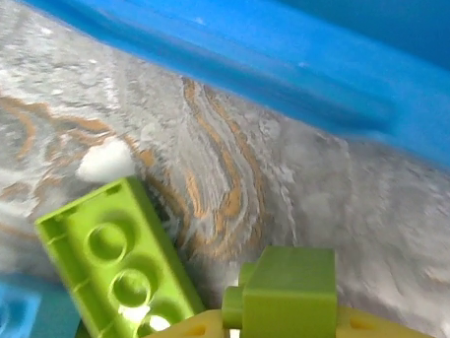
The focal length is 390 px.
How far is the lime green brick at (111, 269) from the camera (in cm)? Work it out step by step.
Real span ≈ 3.3 cm
Opposite edges: (70, 290), (169, 240)
Apparent span = √((169 − 70)² + (290 − 240)²) = 111 px
Depth = focal length × real span / apparent span = 390 × 3.3 / 111 = 11.6 cm
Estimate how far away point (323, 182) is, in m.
0.124
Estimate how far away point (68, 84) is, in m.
0.124
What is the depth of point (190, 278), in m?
0.129
